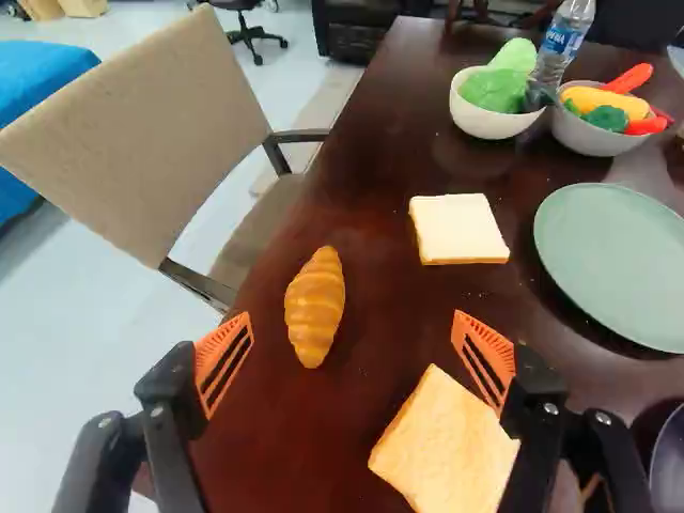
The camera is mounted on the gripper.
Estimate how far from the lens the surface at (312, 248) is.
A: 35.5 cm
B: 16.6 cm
A
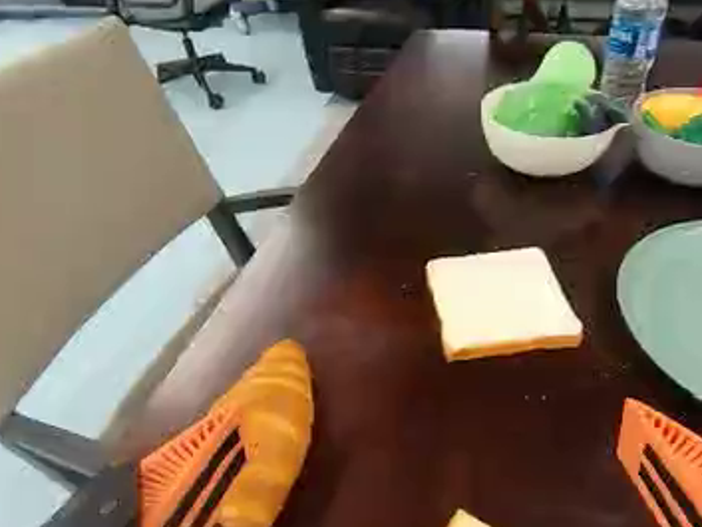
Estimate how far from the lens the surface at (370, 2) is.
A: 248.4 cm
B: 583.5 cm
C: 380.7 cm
A
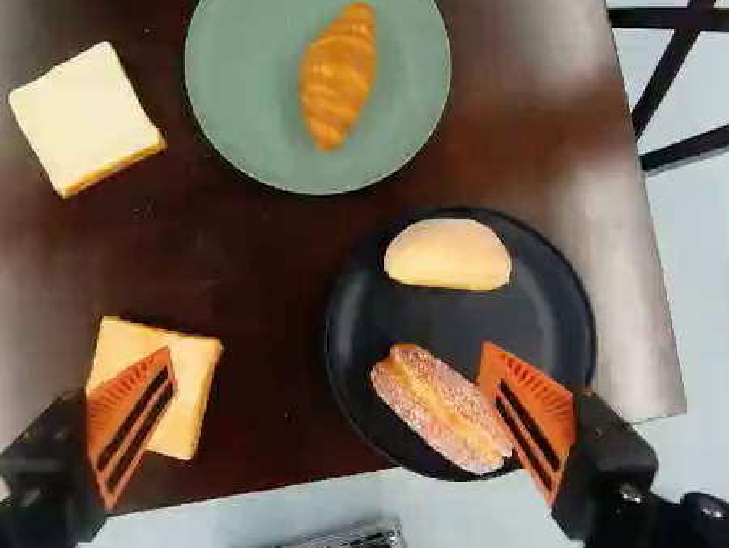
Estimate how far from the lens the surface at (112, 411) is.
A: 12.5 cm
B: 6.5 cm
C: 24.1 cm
A
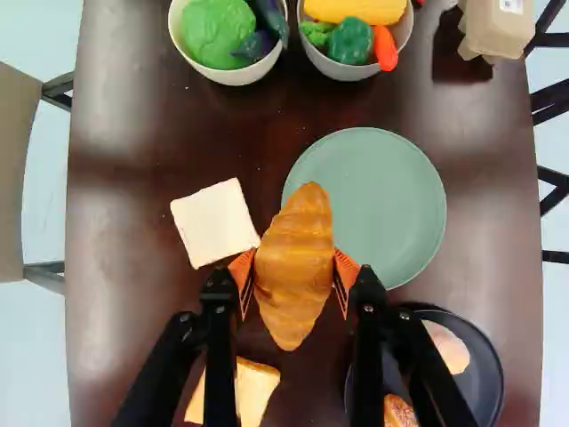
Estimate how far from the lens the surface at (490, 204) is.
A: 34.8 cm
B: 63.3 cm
A
